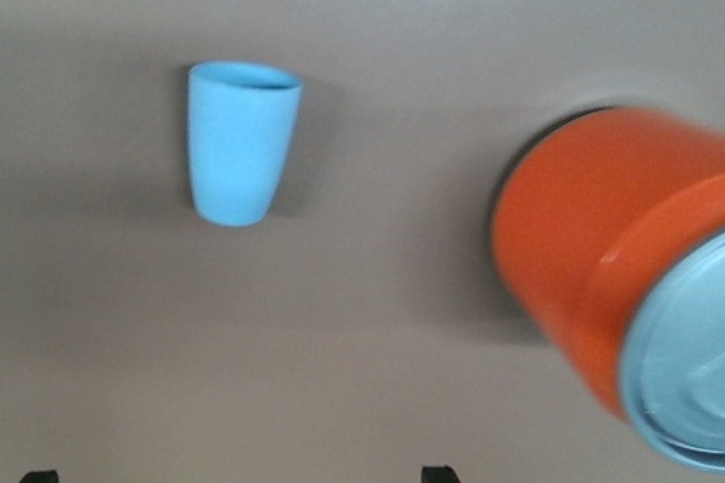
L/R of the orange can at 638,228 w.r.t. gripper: right
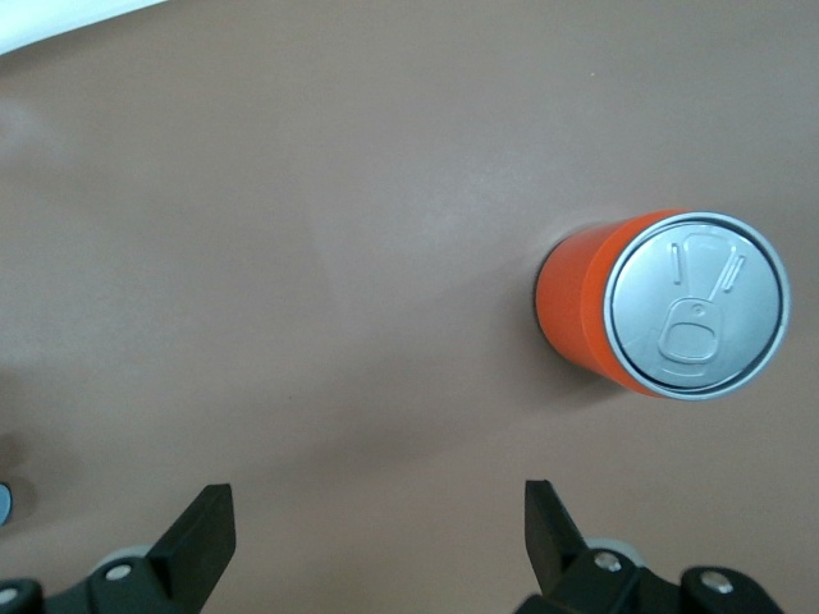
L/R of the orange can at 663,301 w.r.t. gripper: right
